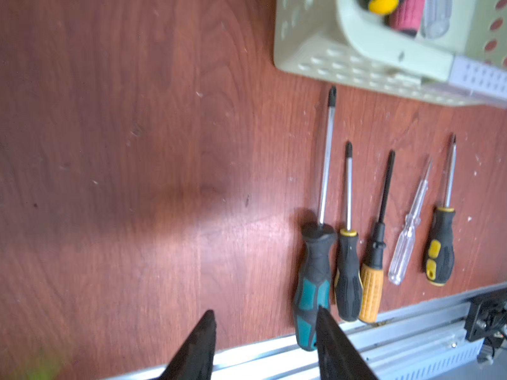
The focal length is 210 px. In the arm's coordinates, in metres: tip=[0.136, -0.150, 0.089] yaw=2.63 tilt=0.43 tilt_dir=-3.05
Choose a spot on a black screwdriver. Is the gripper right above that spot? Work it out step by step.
Black screwdriver: at (349, 279)
Where the gripper would land: (233, 238)
Offset right in the image ≈ 0.100 m
Offset up in the image ≈ -0.046 m
Image right, in the arm's axes = (cos(yaw), sin(yaw)) = (cos(2.63), sin(2.63)) = (-0.872, 0.490)
Image up, in the arm's axes = (-sin(yaw), cos(yaw)) = (-0.490, -0.872)
Move = offset right * image right + offset up * image up = 0.100 * (-0.872, 0.490) + (-0.046) * (-0.490, -0.872) = (-0.065, 0.089) m
New position = tip + move = (0.136, -0.150) + (-0.065, 0.089) = (0.071, -0.061) m
Distance to move = sqrt((-0.065)^2 + 0.089^2) = 0.110 m
Lined up (within 0.02 m)? 0.110 >= 0.02, so no
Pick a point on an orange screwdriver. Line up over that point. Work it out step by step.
Orange screwdriver: at (371, 289)
Where the gripper would land: (233, 238)
Offset right in the image ≈ 0.130 m
Offset up in the image ≈ -0.064 m
Image right, in the arm's axes = (cos(yaw), sin(yaw)) = (cos(2.63), sin(2.63)) = (-0.872, 0.490)
Image up, in the arm's axes = (-sin(yaw), cos(yaw)) = (-0.490, -0.872)
Move = offset right * image right + offset up * image up = 0.130 * (-0.872, 0.490) + (-0.064) * (-0.490, -0.872) = (-0.082, 0.120) m
New position = tip + move = (0.136, -0.150) + (-0.082, 0.120) = (0.054, -0.030) m
Distance to move = sqrt((-0.082)^2 + 0.120^2) = 0.145 m
Lined up before moving (within 0.02 m)? 0.145 >= 0.02, so no
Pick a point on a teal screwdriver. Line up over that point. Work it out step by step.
Teal screwdriver: at (313, 279)
Where the gripper would land: (233, 238)
Offset right in the image ≈ 0.059 m
Offset up in the image ≈ -0.033 m
Image right, in the arm's axes = (cos(yaw), sin(yaw)) = (cos(2.63), sin(2.63)) = (-0.872, 0.490)
Image up, in the arm's axes = (-sin(yaw), cos(yaw)) = (-0.490, -0.872)
Move = offset right * image right + offset up * image up = 0.059 * (-0.872, 0.490) + (-0.033) * (-0.490, -0.872) = (-0.035, 0.058) m
New position = tip + move = (0.136, -0.150) + (-0.035, 0.058) = (0.101, -0.092) m
Distance to move = sqrt((-0.035)^2 + 0.058^2) = 0.068 m
Lined up before moving (within 0.02 m)? 0.068 >= 0.02, so no
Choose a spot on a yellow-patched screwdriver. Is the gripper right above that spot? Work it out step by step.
Yellow-patched screwdriver: at (440, 250)
Where the gripper would land: (233, 238)
Offset right in the image ≈ 0.227 m
Offset up in the image ≈ -0.042 m
Image right, in the arm's axes = (cos(yaw), sin(yaw)) = (cos(2.63), sin(2.63)) = (-0.872, 0.490)
Image up, in the arm's axes = (-sin(yaw), cos(yaw)) = (-0.490, -0.872)
Move = offset right * image right + offset up * image up = 0.227 * (-0.872, 0.490) + (-0.042) * (-0.490, -0.872) = (-0.177, 0.148) m
New position = tip + move = (0.136, -0.150) + (-0.177, 0.148) = (-0.041, -0.002) m
Distance to move = sqrt((-0.177)^2 + 0.148^2) = 0.231 m
Lined up (within 0.02 m)? 0.231 >= 0.02, so no
